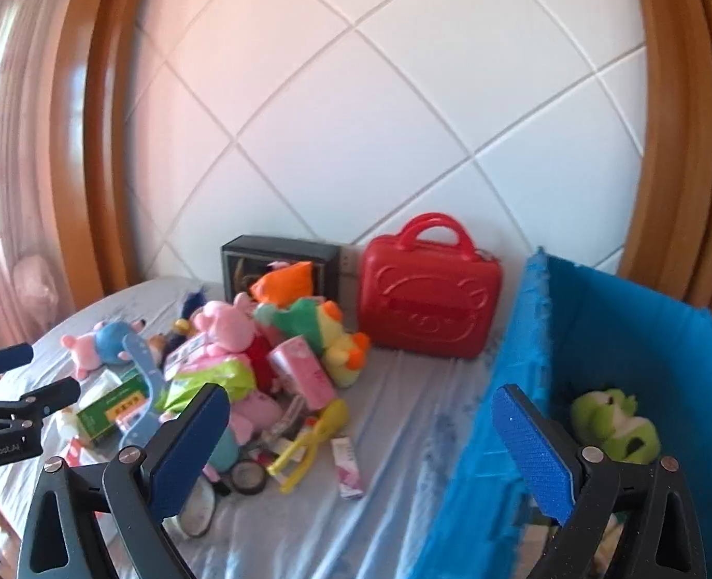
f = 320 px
Seen from the camera, the green frog toy @ (616, 426) lies at a depth of 357 mm.
The orange toy @ (285, 278) lies at roughly 637 mm from the camera.
Measured from the camera, the closer of the blue bin @ (627, 343) and pixel (123, 361) is the blue bin @ (627, 343).
